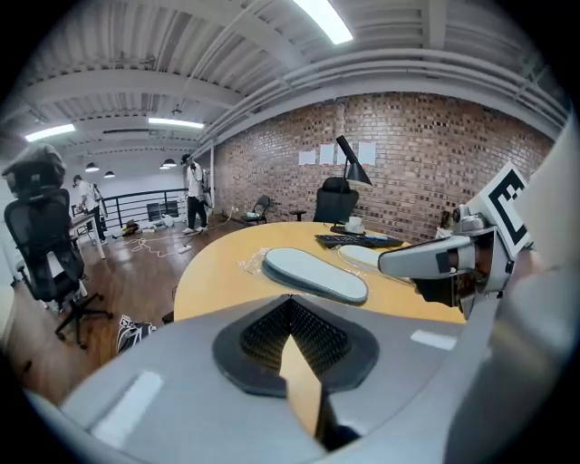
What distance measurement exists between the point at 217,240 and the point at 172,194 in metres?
4.880

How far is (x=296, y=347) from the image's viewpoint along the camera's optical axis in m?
0.172

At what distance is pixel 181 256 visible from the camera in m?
1.772

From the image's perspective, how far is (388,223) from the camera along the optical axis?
1.509m

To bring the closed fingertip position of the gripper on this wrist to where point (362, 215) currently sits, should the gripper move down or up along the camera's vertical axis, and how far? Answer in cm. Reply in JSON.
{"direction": "up", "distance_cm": 25.9}

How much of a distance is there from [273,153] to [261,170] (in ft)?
1.502

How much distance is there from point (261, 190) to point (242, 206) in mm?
847

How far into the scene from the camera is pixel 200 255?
430mm

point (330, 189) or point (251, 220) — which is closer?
point (330, 189)

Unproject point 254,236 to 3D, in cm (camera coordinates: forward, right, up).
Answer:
(62.7, -16.2, -3.0)

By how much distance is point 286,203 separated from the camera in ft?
8.102

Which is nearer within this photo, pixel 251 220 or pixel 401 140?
pixel 401 140

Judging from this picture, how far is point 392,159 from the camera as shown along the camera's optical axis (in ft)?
4.295

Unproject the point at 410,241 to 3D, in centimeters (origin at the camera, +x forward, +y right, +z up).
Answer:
(137.0, 150.5, -13.7)

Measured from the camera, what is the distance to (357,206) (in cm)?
172.1

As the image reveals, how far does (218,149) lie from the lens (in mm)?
3685

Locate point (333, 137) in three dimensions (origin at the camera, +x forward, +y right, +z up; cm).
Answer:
(168.8, 63.4, 133.9)

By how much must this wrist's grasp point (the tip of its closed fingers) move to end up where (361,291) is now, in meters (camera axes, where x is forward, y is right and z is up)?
(0.158, 0.152, -0.082)

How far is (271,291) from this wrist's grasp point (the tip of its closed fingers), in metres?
0.208

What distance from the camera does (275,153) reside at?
237.9cm

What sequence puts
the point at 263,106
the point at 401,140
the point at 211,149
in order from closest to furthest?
the point at 401,140
the point at 263,106
the point at 211,149

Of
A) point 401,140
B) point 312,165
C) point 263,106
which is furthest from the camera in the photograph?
point 263,106

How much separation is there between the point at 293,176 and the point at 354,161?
1733 mm

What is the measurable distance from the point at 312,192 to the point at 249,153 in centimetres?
187.3

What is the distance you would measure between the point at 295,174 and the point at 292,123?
929 millimetres

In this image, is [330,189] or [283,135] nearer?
[330,189]

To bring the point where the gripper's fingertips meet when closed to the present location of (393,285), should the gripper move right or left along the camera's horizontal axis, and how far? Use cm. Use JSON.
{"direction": "right", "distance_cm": 28.1}
